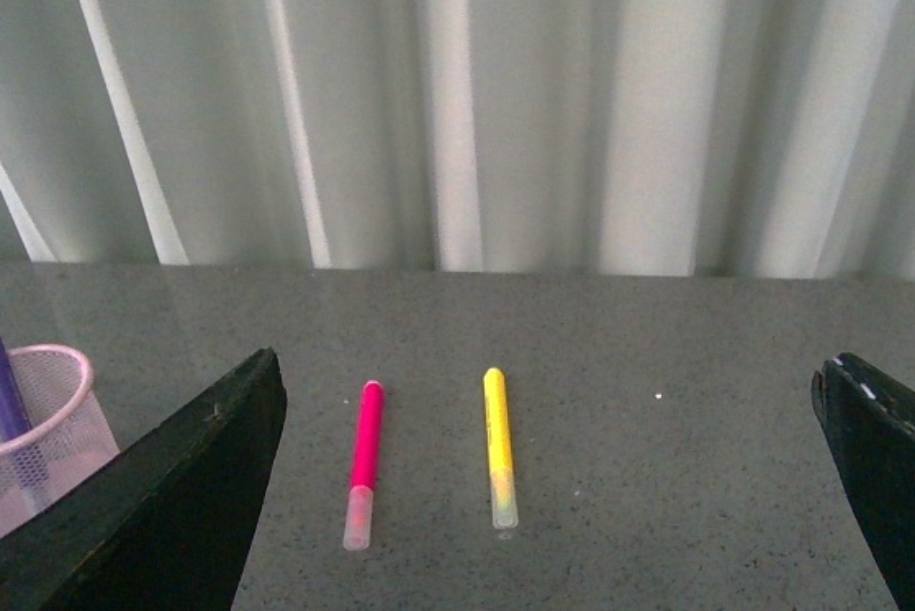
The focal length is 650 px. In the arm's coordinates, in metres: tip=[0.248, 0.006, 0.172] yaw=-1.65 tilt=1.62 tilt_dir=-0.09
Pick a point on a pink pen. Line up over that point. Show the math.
Pink pen: at (367, 438)
Spot straight below the gripper: below the picture
Gap right in the picture ≈ -0.097 m
Gap up in the picture ≈ 0.255 m
Picture right, in the arm's axes = (cos(yaw), sin(yaw)) = (cos(-1.65), sin(-1.65)) = (-0.079, -0.997)
Picture up, in the arm's axes = (-sin(yaw), cos(yaw)) = (0.997, -0.079)
Move = gap right × picture right + gap up × picture up = -0.097 × (-0.079, -0.997) + 0.255 × (0.997, -0.079) = (0.262, 0.077) m
Goal = tip + move = (0.248, 0.006) + (0.262, 0.077) = (0.510, 0.083) m
Distance to move = √(0.262² + 0.077²) = 0.273 m
Already lined up (within 0.02 m)? 0.273 ≥ 0.02, so no
